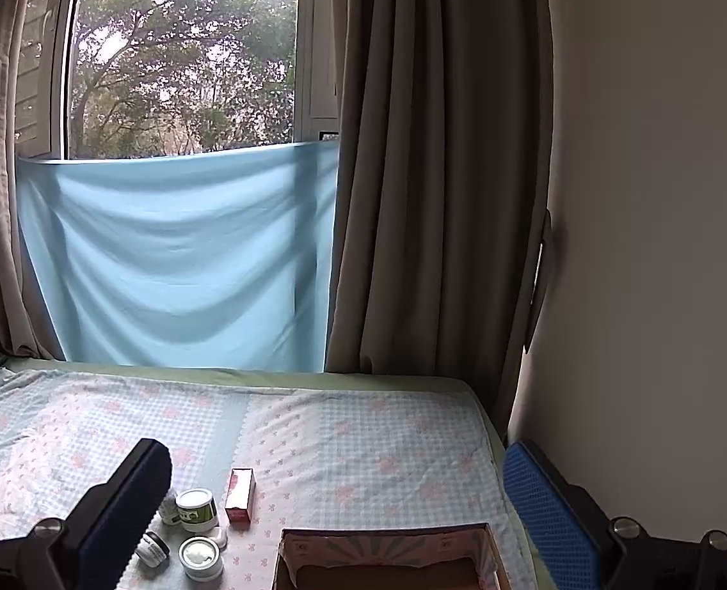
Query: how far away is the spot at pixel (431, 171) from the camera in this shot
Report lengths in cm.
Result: 92.4 centimeters
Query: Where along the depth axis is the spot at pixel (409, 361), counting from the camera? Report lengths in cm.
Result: 112.5 centimeters
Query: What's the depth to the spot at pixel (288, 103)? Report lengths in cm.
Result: 107.6 centimeters
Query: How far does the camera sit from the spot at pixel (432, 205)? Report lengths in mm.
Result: 958 millimeters
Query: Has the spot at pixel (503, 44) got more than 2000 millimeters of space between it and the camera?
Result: nope
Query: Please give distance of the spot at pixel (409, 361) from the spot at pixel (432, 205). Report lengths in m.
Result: 0.451 meters
